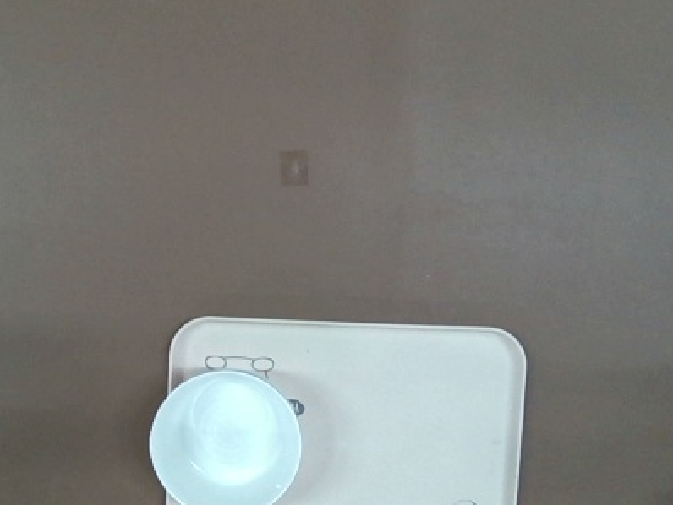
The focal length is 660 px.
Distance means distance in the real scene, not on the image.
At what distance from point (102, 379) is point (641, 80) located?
1.728 feet

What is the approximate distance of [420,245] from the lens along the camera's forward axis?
571mm

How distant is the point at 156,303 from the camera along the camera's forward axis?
549mm

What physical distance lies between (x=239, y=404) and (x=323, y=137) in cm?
23.6

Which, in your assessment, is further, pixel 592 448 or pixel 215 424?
pixel 592 448

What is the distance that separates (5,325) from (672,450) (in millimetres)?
593

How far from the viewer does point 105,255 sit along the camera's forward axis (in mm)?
545

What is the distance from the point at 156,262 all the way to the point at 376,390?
219 mm

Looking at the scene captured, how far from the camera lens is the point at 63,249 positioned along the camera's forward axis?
541mm

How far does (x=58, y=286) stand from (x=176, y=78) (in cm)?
20.3

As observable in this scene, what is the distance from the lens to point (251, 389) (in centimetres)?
53.3

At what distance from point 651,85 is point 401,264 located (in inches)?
10.25

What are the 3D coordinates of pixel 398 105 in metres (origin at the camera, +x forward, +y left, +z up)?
(0.569, -0.050, 0.123)

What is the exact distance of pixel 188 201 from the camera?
0.55m

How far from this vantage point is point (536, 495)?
1.912 ft

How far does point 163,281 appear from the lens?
0.55 metres

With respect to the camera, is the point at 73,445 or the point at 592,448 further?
the point at 592,448

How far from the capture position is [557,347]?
584 millimetres

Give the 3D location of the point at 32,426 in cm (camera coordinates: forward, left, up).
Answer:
(53.9, 26.4, -15.1)

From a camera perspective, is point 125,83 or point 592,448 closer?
point 125,83

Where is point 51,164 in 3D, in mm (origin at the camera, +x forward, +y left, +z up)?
(540, 242, 75)
